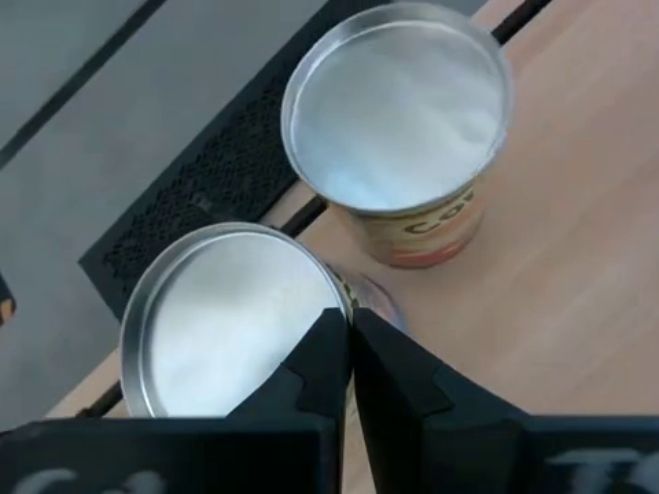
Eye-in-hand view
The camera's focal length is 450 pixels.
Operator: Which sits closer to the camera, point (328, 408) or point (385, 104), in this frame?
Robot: point (328, 408)
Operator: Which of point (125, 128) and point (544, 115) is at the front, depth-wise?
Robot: point (544, 115)
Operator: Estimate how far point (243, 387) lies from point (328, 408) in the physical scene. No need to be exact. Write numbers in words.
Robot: sixty-six millimetres
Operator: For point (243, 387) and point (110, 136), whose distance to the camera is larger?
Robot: point (110, 136)
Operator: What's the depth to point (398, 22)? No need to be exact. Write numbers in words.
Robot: one hundred thirty-nine millimetres
